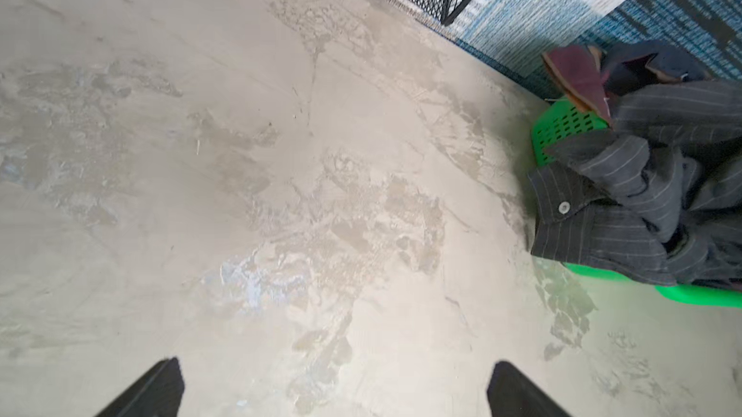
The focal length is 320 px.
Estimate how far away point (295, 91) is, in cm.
30.8
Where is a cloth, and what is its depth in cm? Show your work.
Location: (677, 195)
Opposite edges: (671, 84), (671, 284)
Apparent size = 284 - 84 = 200 px
True size ≈ 18.8 cm
Depth = focal length × true size / apparent size = 320 × 18.8 / 200 = 30.1 cm
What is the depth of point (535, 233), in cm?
38.2
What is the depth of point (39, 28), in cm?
23.5
